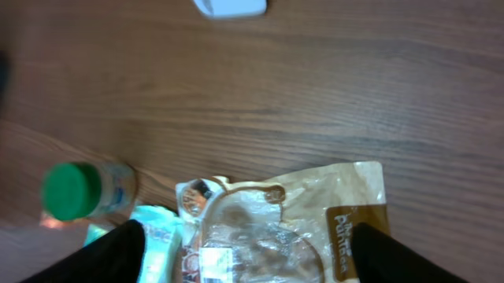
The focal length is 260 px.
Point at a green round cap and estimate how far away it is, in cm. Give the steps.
Location: (72, 181)
Edges: (42, 191), (101, 191)
Size in the image = 101 − 42 = 59 px
Physical size ≈ 6.6 cm
Distance = focal length × physical size / size in the image = 260 × 6.6 / 59 = 29.1 cm
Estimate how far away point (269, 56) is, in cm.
30.8
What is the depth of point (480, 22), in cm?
24.3
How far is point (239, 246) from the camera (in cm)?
27.1
